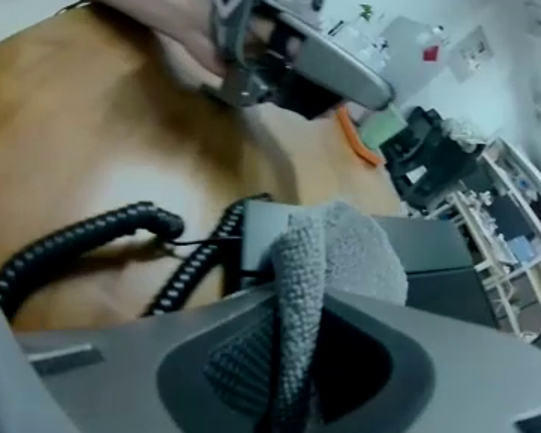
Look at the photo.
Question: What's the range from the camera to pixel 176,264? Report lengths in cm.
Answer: 12.4 cm

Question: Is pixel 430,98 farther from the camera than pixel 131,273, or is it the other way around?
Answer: pixel 430,98

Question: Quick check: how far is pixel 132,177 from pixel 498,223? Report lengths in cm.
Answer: 327.4 cm

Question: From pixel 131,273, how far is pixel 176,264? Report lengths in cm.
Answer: 2.4 cm

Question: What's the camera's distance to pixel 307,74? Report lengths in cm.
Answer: 14.8 cm

